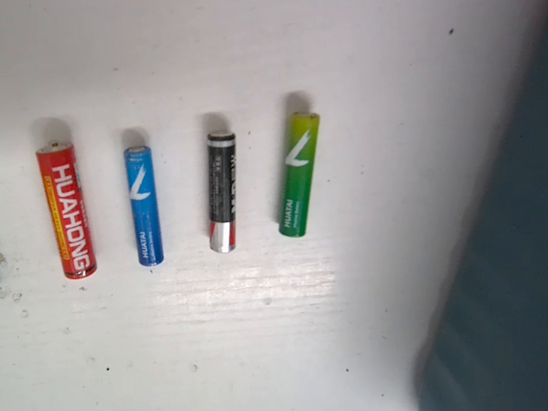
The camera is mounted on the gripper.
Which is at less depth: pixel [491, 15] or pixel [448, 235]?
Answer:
Pixel [491, 15].
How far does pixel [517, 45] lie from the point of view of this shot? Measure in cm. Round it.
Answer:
About 17 cm.
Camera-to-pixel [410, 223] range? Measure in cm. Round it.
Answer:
About 18 cm.
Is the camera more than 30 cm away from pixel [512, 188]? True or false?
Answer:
False.
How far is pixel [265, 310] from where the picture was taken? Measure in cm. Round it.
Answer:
About 18 cm.
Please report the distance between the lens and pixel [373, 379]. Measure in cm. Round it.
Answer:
About 21 cm.
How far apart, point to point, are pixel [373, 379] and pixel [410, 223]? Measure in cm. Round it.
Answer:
About 7 cm.
